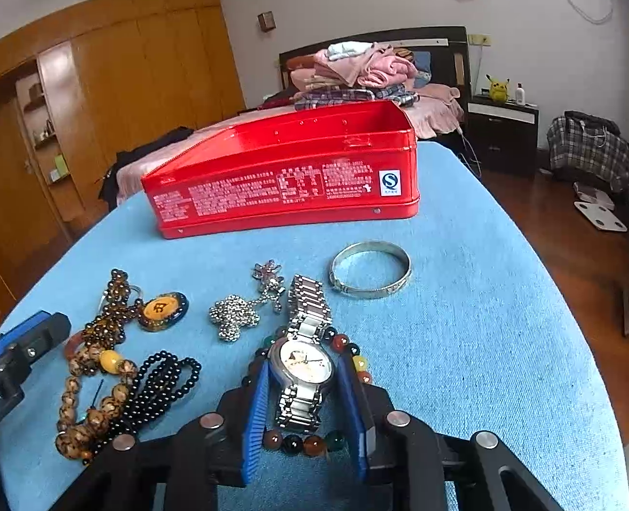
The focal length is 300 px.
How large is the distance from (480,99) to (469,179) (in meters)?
1.77

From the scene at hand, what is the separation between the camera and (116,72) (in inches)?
83.84

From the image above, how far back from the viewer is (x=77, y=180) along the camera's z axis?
86.94 inches

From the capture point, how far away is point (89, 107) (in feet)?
6.74

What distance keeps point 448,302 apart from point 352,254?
70 millimetres

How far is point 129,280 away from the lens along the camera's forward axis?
0.22 meters

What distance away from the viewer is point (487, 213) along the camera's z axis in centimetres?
20.7

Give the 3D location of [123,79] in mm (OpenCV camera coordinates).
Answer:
(-1941, -1924, 2225)

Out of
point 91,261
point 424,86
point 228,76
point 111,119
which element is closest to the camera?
point 91,261

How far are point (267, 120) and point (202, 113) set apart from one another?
10.945 ft

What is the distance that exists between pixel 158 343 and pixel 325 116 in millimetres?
355

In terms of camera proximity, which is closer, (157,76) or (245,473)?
(245,473)

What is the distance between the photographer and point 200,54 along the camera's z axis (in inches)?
109.13

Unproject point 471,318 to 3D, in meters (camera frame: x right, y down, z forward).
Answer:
(0.077, 0.028, 0.128)

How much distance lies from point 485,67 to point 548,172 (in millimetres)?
869

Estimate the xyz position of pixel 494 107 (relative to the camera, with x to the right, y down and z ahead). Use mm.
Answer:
(1096, -942, 1416)

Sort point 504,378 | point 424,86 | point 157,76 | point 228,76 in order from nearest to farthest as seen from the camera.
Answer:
point 504,378
point 424,86
point 157,76
point 228,76

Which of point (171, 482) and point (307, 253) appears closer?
point (171, 482)

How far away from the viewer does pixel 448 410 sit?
0.09 metres

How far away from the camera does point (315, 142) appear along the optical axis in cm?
19.5

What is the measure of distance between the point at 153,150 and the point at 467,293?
1.96 metres

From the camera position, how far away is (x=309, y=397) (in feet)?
0.33

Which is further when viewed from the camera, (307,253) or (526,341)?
(307,253)
